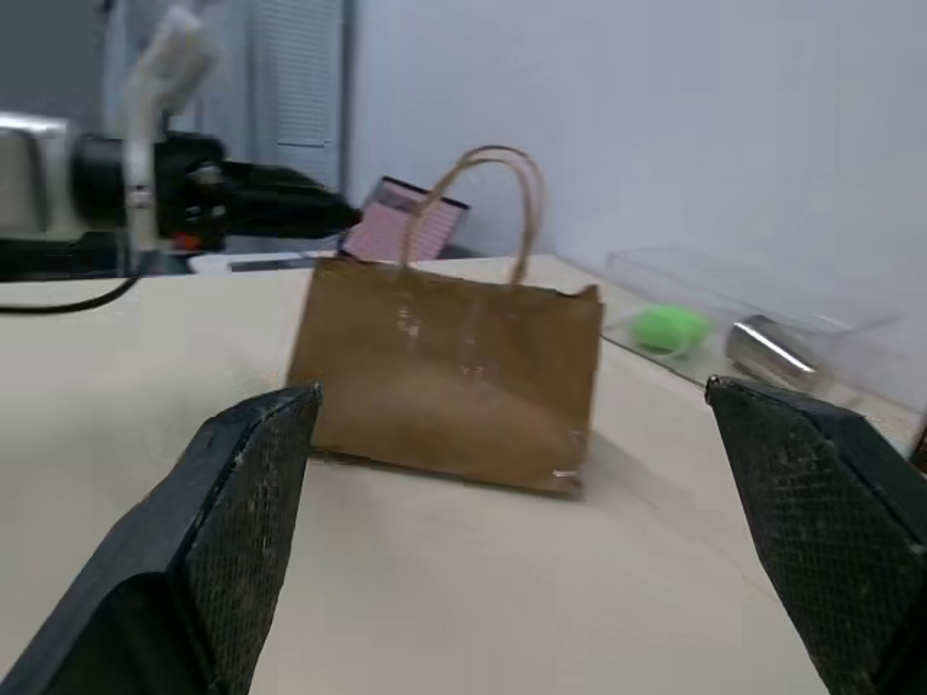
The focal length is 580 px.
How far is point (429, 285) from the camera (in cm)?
37.4
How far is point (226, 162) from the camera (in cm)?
30.4
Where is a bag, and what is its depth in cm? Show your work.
Position in the image: (452, 377)
Endpoints: (312, 283), (599, 332)
Apparent size = sqrt((599 - 312)**2 + (332 - 283)**2) = 291 px
Physical size ~ 18.8 cm
Distance from the camera = focal length * physical size / apparent size = 580 * 18.8 / 291 = 37.5 cm
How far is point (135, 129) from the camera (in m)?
0.278
